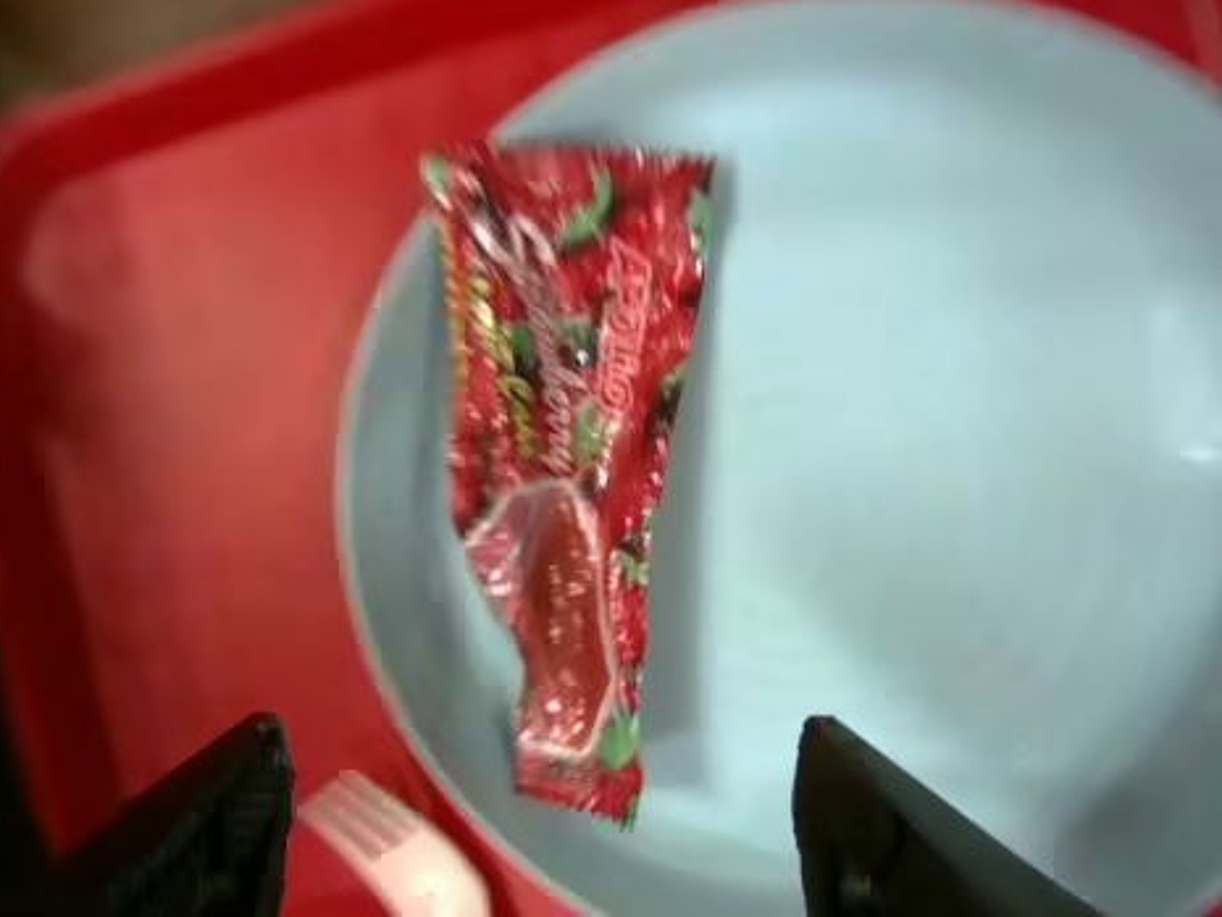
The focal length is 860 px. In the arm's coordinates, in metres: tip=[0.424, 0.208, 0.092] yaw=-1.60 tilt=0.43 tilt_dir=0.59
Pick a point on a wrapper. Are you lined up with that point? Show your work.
Wrapper: at (563, 471)
Where the gripper would land: (645, 583)
Offset right in the image ≈ -0.017 m
Offset up in the image ≈ 0.022 m
Image right, in the arm's axes = (cos(yaw), sin(yaw)) = (cos(-1.60), sin(-1.60)) = (-0.029, -1.000)
Image up, in the arm's axes = (-sin(yaw), cos(yaw)) = (1.000, -0.029)
Move = offset right * image right + offset up * image up = -0.017 * (-0.029, -1.000) + 0.022 * (1.000, -0.029) = (0.022, 0.016) m
Target = tip + move = (0.424, 0.208) + (0.022, 0.016) = (0.446, 0.224) m
Distance to move = sqrt(0.022^2 + 0.016^2) = 0.027 m
Lined up (within 0.02 m)? 0.027 >= 0.02, so no
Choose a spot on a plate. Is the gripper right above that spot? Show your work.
Plate: at (971, 421)
Where the gripper would land: (645, 583)
Offset right in the image ≈ 0.060 m
Offset up in the image ≈ 0.033 m
Image right, in the arm's axes = (cos(yaw), sin(yaw)) = (cos(-1.60), sin(-1.60)) = (-0.029, -1.000)
Image up, in the arm's axes = (-sin(yaw), cos(yaw)) = (1.000, -0.029)
Move = offset right * image right + offset up * image up = 0.060 * (-0.029, -1.000) + 0.033 * (1.000, -0.029) = (0.031, -0.061) m
Target = tip + move = (0.424, 0.208) + (0.031, -0.061) = (0.455, 0.147) m
Distance to move = sqrt(0.031^2 + (-0.061)^2) = 0.068 m
Lined up (within 0.02 m)? 0.068 >= 0.02, so no
